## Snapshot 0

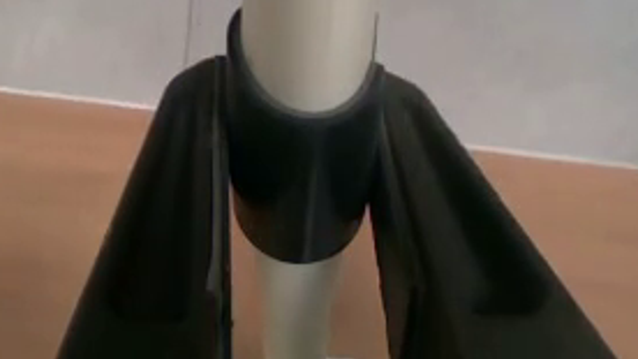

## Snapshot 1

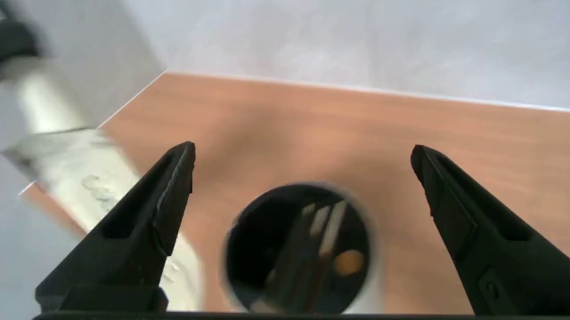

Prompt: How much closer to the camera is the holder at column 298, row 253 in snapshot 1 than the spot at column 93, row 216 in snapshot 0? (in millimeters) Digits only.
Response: 355

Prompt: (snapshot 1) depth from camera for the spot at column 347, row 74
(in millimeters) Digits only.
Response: 753

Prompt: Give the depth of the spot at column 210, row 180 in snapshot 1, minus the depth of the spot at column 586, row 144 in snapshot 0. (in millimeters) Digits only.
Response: -234

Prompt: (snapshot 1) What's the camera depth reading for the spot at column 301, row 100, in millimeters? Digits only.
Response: 784

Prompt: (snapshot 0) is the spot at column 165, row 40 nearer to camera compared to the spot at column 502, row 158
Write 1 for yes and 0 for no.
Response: 1

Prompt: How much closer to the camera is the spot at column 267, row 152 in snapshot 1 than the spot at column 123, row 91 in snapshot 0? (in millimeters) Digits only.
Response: 106

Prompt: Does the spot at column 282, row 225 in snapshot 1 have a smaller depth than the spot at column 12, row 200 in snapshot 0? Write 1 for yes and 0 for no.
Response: 1

